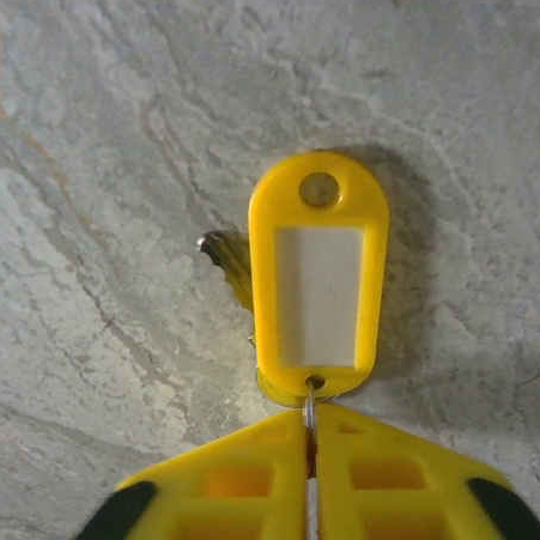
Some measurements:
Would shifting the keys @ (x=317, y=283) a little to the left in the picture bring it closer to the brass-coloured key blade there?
yes
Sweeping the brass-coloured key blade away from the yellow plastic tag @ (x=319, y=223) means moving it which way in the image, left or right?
left
